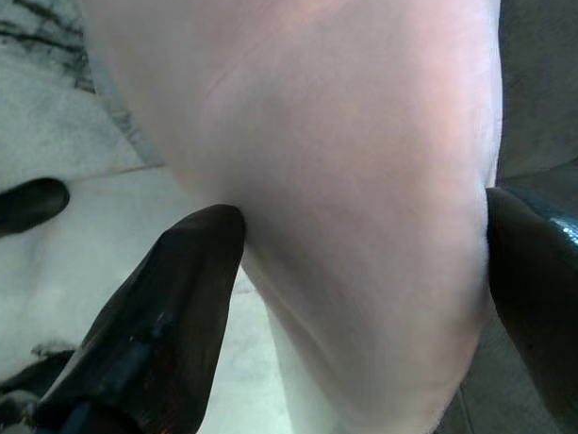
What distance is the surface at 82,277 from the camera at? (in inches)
24.3 in

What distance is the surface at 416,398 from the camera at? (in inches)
3.8 in

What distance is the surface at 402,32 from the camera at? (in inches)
2.8 in

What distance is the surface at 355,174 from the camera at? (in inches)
3.0 in

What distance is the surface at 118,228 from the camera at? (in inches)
25.2 in

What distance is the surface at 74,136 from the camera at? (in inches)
25.0 in

